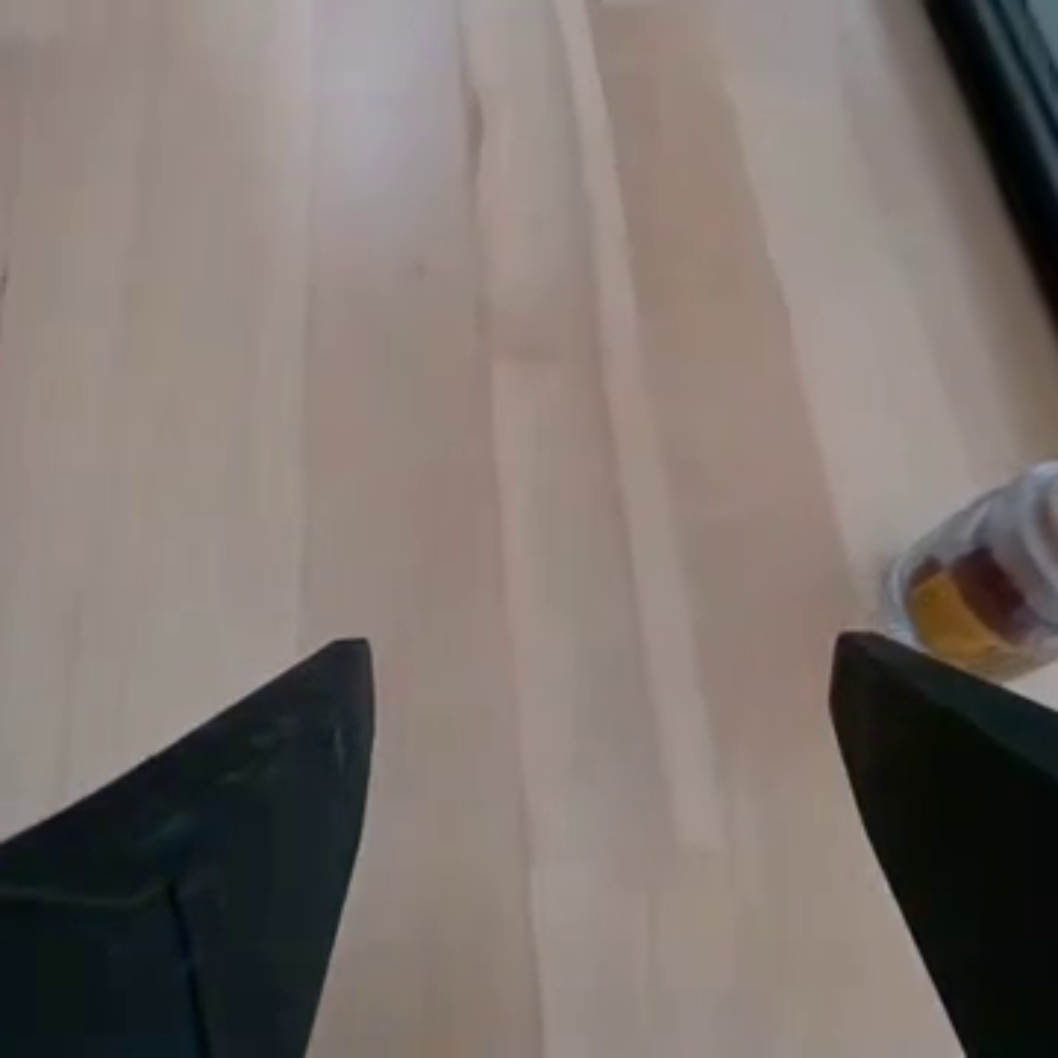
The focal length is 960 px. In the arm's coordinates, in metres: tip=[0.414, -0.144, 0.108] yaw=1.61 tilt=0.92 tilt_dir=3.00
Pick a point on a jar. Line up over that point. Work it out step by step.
Jar: at (1047, 562)
Where the gripper would land: (443, 874)
Error right in the image ~ 0.123 m
Error up in the image ~ 0.060 m
Image right, in the arm's axes = (cos(yaw), sin(yaw)) = (cos(1.61), sin(1.61)) = (-0.039, 0.999)
Image up, in the arm's axes = (-sin(yaw), cos(yaw)) = (-0.999, -0.039)
Move = error right * image right + error up * image up = 0.123 * (-0.039, 0.999) + 0.060 * (-0.999, -0.039) = (-0.065, 0.121) m
New position = tip + move = (0.414, -0.144) + (-0.065, 0.121) = (0.349, -0.023) m
Length of the move = sqrt((-0.065)**2 + 0.121**2) = 0.137 m
Lined up before the move (within 0.02 m)? 0.137 >= 0.02, so no
